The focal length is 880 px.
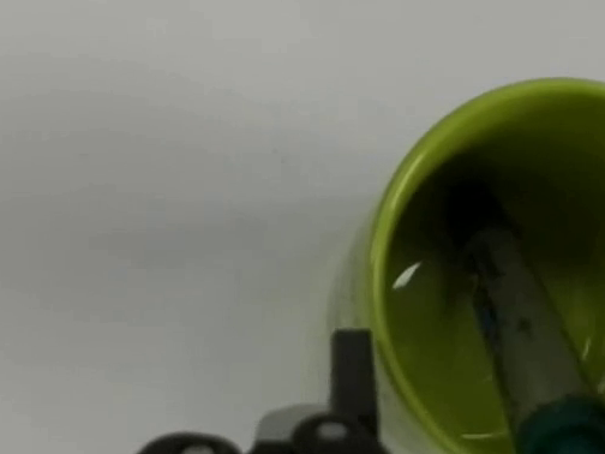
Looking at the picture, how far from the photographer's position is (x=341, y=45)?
0.918 ft

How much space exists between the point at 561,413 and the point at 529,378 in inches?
0.51

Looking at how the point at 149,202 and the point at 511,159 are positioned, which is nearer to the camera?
the point at 511,159

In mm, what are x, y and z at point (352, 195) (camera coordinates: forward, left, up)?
(271, -15, 10)

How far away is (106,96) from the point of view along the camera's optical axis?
27.3 centimetres

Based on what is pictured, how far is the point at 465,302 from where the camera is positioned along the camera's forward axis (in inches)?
10.45

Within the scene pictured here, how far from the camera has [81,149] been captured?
0.270 meters

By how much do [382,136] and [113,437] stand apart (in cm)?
12.1

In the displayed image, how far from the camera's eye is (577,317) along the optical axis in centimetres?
26.1

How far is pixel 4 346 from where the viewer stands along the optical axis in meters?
0.258

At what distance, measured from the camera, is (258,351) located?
26.2cm

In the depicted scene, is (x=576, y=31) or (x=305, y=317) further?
(x=576, y=31)

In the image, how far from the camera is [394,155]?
274 millimetres

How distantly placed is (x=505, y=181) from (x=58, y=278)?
0.133 m

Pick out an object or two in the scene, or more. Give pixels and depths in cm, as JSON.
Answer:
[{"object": "marker", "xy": [527, 333], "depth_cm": 18.4}]

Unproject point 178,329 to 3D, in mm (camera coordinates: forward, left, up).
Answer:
(262, 37, -31)

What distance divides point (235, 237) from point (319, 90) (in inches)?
2.08
